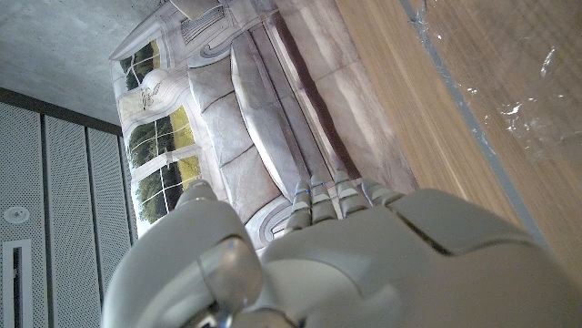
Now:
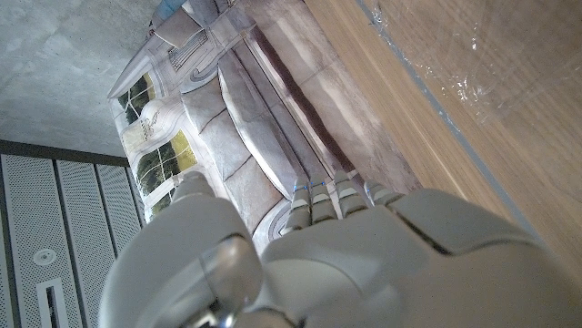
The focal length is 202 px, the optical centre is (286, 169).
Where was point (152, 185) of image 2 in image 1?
[143, 158]
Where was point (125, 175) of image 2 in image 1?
[117, 144]
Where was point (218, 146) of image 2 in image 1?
[220, 129]
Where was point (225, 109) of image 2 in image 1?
[232, 92]
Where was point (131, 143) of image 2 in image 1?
[127, 110]
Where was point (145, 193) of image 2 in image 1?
[135, 165]
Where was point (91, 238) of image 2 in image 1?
[69, 201]
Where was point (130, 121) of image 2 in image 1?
[130, 87]
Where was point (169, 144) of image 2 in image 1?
[168, 118]
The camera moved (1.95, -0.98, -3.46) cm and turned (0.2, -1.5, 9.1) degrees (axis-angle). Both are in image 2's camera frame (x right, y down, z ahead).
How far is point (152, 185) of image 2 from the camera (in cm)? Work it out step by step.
Same point in image 1: (143, 158)
Lens distortion: small
Corrected for the turn = (143, 158) rotated by (-0.2, 1.5, -9.1) degrees = (151, 181)
Parallax in y = 181 − 185 = -4 px, too small to triangulate
Depth by eye ≈ 74.6 cm
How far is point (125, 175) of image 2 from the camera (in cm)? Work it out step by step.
Same point in image 1: (117, 144)
Lens distortion: small
Corrected for the turn = (117, 144) rotated by (-0.2, 1.5, -9.1) degrees = (124, 171)
Parallax in y = 171 − 175 = -4 px, too small to triangulate
Depth by eye ≈ 148.8 cm
